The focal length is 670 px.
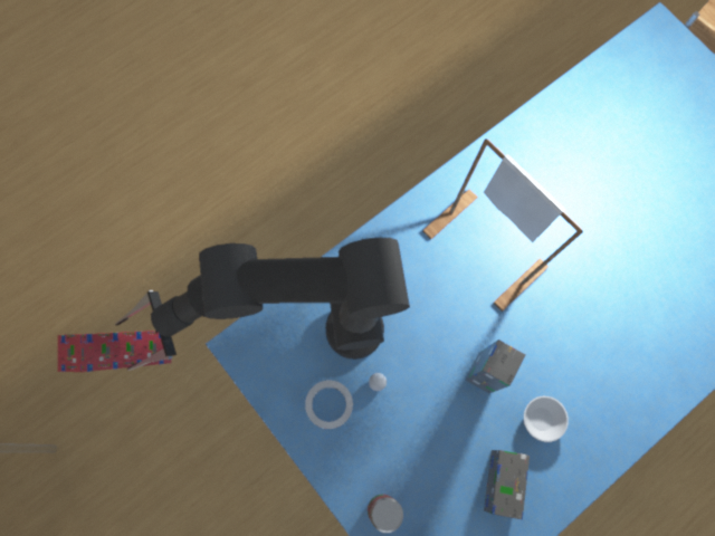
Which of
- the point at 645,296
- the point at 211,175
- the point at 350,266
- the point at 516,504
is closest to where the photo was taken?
the point at 350,266

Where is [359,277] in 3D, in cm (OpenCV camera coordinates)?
(0.3, 1.5, 105.5)

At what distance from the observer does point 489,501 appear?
1414 millimetres

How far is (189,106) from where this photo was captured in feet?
8.887

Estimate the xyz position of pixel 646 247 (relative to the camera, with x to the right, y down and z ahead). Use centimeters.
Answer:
(69.8, -5.0, 162.8)

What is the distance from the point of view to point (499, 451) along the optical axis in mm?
1411

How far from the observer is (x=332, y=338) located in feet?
4.943

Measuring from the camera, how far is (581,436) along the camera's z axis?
4.934 ft

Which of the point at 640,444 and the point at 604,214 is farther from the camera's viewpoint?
the point at 604,214

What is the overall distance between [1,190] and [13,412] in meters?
0.850

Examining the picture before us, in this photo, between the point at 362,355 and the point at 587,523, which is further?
the point at 587,523

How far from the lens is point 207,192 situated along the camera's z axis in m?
2.614

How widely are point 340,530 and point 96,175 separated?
5.278 ft

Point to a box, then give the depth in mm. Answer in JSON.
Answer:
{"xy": [495, 366], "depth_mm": 1348}

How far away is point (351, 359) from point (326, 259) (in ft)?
1.557

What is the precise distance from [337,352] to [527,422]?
0.449 metres

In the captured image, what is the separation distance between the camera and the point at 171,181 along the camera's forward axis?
2621 mm

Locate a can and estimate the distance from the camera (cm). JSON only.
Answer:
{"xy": [384, 513], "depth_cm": 133.1}

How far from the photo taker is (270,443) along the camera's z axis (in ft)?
7.789
